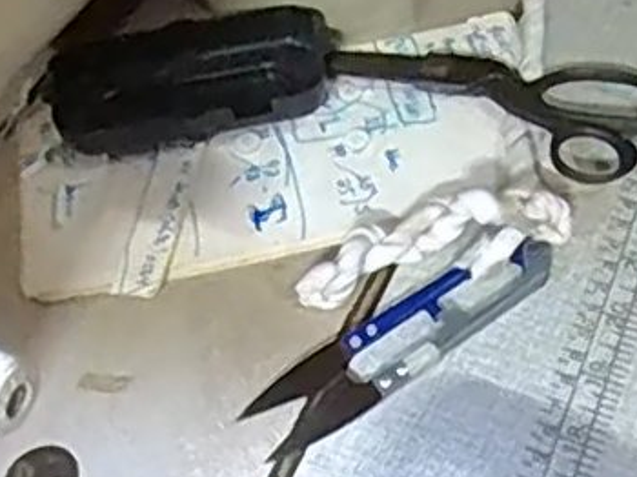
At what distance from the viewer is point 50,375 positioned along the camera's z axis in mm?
370

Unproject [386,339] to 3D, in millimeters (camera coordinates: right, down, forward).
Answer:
(24, 35, 362)

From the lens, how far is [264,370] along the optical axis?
14.42 inches

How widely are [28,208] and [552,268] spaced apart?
0.669ft

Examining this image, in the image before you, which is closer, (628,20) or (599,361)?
(599,361)

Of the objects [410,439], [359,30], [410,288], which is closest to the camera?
[410,439]

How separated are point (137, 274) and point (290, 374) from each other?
7.1cm

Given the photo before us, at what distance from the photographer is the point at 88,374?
0.371m

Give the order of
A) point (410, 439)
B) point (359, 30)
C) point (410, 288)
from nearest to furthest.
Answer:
point (410, 439) < point (410, 288) < point (359, 30)

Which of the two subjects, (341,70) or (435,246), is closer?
(435,246)

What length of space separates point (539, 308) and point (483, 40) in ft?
0.446

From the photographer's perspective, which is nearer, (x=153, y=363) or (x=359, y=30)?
(x=153, y=363)

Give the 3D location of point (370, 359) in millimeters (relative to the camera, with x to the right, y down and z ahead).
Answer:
(18, 41, 360)

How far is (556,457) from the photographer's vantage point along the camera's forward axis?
33.5 cm

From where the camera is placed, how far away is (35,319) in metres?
0.383

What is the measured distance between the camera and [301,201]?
406mm

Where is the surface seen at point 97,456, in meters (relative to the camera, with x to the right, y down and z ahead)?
(-0.073, 0.072, 0.354)

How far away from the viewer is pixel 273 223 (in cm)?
40.1

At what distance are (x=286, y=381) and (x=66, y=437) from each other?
7.6 cm

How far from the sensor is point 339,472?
1.116 feet

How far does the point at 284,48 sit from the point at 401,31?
52 millimetres

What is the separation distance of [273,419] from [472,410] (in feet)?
0.218

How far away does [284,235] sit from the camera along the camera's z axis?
0.396 m
